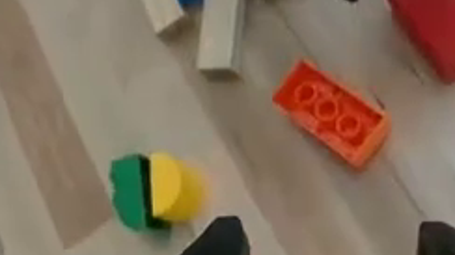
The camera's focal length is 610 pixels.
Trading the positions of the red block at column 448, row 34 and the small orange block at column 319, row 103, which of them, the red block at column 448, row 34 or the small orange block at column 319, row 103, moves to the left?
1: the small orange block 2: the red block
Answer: 2
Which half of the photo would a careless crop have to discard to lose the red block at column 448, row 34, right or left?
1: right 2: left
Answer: 1
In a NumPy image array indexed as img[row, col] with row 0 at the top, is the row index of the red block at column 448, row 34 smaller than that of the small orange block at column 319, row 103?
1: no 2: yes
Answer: 2
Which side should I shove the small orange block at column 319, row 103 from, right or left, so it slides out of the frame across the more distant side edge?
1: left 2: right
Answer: 2
